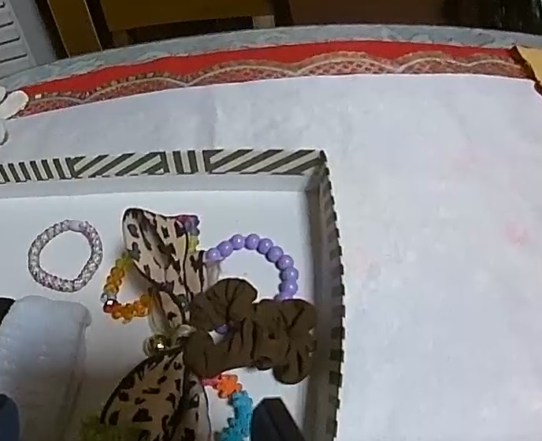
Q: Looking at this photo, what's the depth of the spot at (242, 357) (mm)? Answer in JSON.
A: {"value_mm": 230}
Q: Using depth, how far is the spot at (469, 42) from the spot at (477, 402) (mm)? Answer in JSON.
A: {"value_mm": 440}
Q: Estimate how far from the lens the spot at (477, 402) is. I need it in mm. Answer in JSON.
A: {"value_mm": 235}
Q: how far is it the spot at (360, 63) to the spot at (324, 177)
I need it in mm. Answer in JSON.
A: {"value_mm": 227}
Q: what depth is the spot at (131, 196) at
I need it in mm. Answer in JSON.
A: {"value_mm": 344}
